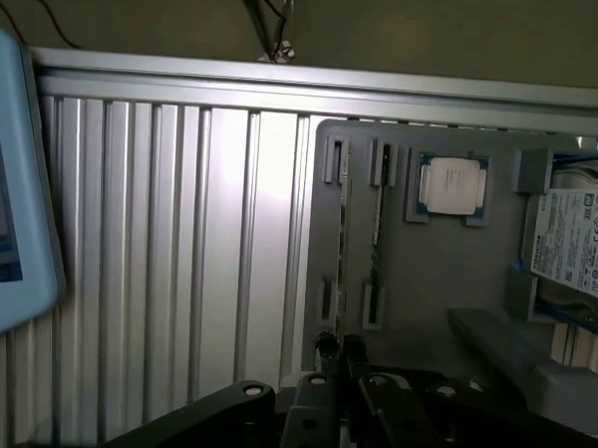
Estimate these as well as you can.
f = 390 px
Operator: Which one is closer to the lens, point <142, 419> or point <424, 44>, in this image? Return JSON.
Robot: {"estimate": "point <142, 419>"}
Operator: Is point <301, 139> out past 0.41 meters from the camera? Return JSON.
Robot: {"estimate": false}
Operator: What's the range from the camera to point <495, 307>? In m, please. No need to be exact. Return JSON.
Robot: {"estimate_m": 0.31}
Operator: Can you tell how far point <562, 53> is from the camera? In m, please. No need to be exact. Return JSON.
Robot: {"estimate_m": 1.13}
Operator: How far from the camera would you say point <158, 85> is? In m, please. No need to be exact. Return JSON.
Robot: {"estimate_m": 0.31}
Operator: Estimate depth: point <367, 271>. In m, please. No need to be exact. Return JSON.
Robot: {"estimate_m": 0.31}
